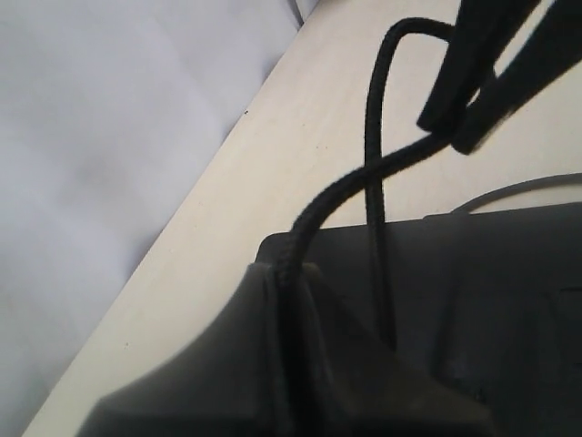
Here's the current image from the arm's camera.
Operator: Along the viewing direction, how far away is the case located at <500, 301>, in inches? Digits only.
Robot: 9.2
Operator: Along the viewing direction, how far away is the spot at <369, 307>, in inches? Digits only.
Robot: 10.4
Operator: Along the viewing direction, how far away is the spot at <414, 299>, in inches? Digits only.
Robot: 10.0
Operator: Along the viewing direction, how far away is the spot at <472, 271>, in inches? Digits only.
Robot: 10.0
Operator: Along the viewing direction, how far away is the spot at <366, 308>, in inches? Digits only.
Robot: 10.4
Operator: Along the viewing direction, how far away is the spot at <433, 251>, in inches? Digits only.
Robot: 10.8
